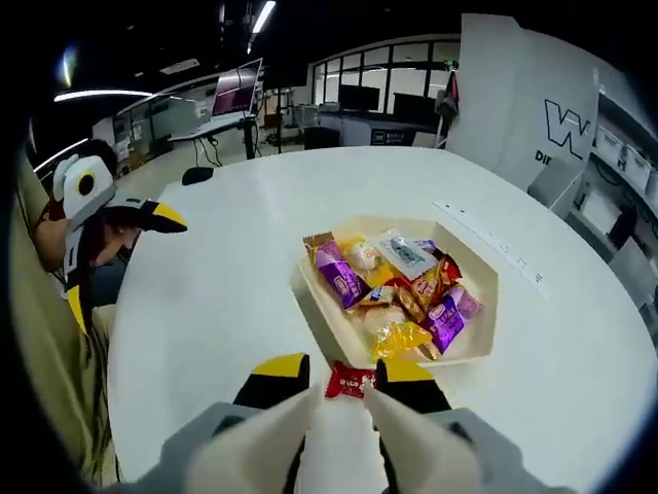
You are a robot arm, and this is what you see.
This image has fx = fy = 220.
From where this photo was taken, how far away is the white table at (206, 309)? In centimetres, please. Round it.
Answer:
19 centimetres from the camera.
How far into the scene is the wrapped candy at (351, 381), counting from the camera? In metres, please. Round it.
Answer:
Roughly 0.14 metres.
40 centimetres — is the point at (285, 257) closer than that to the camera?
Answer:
yes
